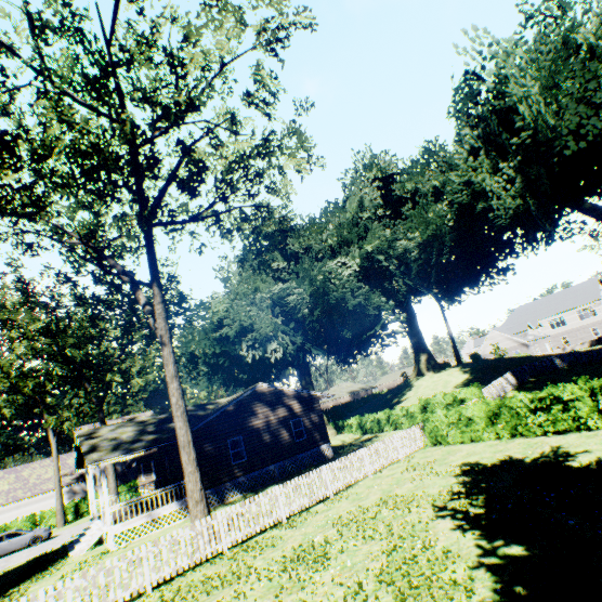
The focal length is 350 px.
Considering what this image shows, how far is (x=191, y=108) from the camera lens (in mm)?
14269

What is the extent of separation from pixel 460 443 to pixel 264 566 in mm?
12475

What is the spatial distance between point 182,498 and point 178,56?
22.7 m

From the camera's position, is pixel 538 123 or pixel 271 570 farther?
pixel 538 123

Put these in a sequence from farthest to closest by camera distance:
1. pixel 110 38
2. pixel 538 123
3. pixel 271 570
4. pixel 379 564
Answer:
1. pixel 538 123
2. pixel 110 38
3. pixel 271 570
4. pixel 379 564

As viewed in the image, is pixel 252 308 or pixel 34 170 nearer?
pixel 34 170

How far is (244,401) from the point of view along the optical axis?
24528mm

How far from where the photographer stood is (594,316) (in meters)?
59.7

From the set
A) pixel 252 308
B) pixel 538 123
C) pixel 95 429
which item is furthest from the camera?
pixel 252 308

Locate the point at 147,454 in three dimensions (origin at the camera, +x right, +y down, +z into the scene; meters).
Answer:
(-14.12, 14.25, 32.34)

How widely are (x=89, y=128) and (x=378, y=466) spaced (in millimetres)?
18711

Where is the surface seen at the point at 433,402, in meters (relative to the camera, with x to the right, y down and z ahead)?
(10.53, 8.03, 26.60)

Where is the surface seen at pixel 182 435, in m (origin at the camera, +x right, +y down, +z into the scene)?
(-4.79, 5.51, 14.17)

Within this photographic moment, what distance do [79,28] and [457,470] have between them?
66.6 ft

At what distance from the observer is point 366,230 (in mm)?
37847

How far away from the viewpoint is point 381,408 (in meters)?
42.7

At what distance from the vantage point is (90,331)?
1580 inches

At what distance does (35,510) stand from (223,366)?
32.1 metres

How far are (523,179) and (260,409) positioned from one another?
76.0 feet

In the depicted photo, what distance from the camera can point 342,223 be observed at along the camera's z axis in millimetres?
34871

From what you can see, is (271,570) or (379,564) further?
(271,570)

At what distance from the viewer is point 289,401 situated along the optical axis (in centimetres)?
2642

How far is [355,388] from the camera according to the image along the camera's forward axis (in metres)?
77.7
